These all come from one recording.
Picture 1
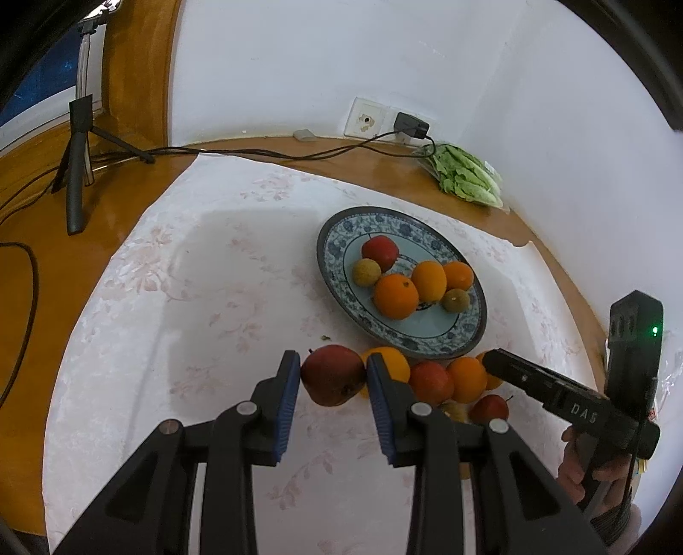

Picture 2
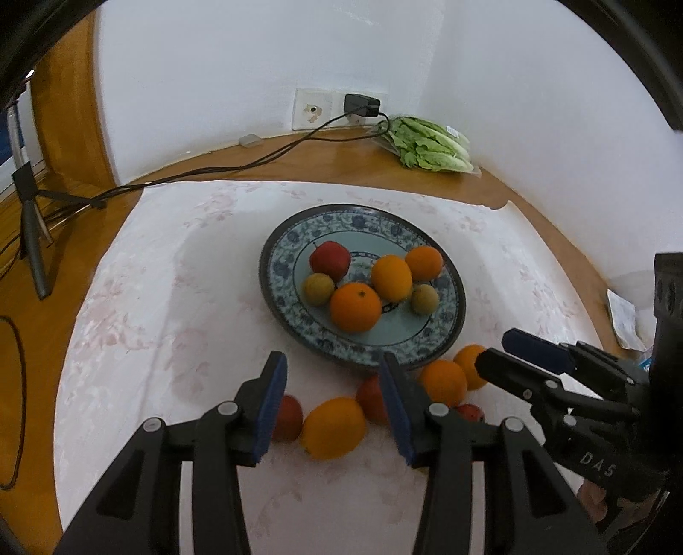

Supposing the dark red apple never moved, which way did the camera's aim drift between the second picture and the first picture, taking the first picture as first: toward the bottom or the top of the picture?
the bottom

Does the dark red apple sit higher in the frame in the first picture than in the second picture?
no

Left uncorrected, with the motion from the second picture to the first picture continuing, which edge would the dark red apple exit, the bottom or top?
bottom

